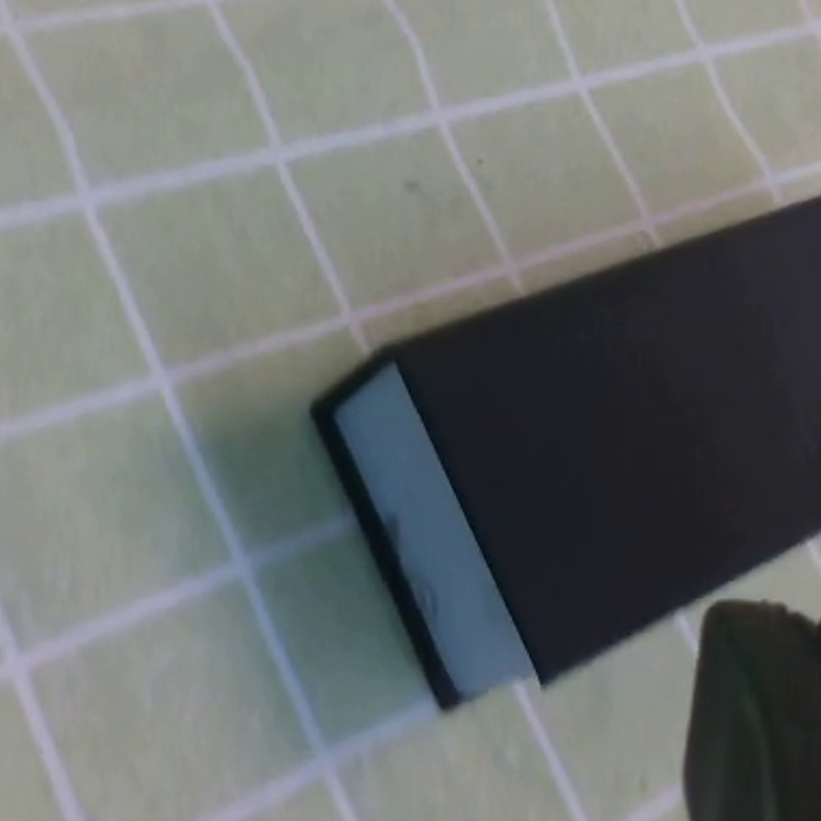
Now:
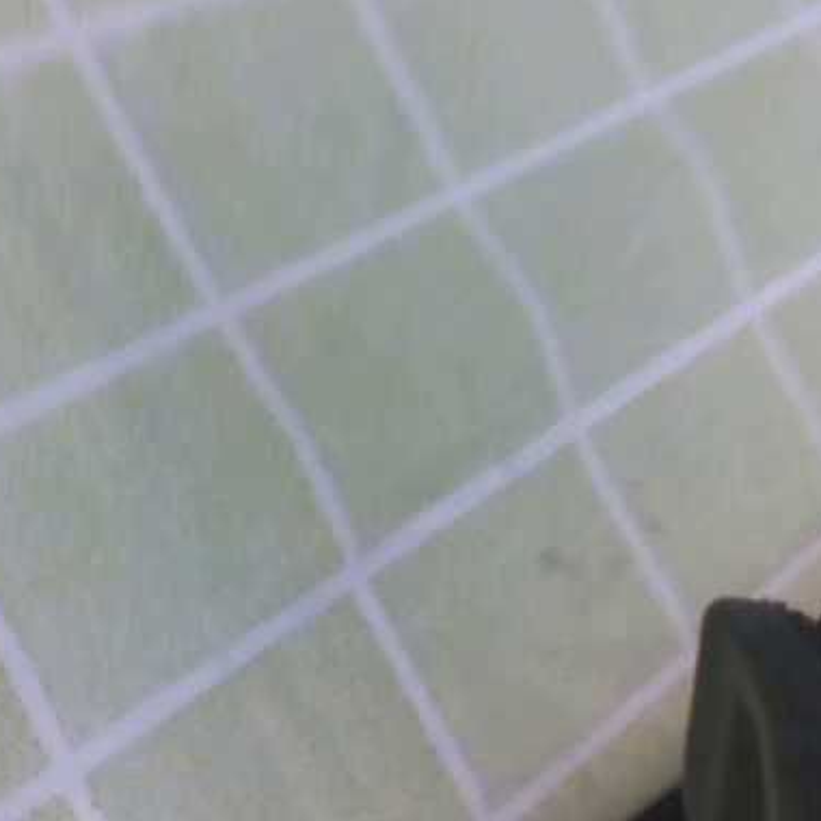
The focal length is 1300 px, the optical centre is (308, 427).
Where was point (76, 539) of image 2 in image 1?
[109, 90]
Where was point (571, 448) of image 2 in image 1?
[435, 128]
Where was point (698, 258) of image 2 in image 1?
[545, 41]
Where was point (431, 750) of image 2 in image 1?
[315, 266]
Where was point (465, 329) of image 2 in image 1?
[370, 42]
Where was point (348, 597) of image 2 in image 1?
[271, 167]
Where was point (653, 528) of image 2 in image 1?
[488, 188]
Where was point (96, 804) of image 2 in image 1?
[104, 228]
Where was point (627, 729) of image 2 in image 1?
[452, 295]
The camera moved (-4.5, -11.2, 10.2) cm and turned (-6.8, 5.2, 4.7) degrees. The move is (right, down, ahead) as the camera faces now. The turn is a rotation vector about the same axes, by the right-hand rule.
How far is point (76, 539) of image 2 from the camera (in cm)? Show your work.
Same point in image 1: (109, 90)
Lens distortion: small
Corrected for the turn = (109, 90) rotated by (6.8, -5.2, -4.7) degrees = (-59, -65)
Shift in y = -65 - 539 = -604 px
Pixels from centre = -65 - 427 = -492 px
Depth = (focal length × move down - pixels from centre × move ahead) / shift = (1300 × (-11.2) - (-492) × 10.2) / (-604) = (-14560 - (-5018.4)) / (-604) = -9541.6 / (-604) = 15.8 cm
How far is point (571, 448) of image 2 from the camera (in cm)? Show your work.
Same point in image 1: (435, 128)
Lens distortion: small
Corrected for the turn = (435, 128) rotated by (6.8, -5.2, -4.7) degrees = (287, -43)
Shift in y = -43 - 448 = -491 px
Pixels from centre = -43 - 427 = -470 px
Depth = (focal length × move down - pixels from centre × move ahead) / shift = (1300 × (-11.2) - (-470) × 10.2) / (-491) = (-14560 - (-4794)) / (-491) = -9766 / (-491) = 19.9 cm
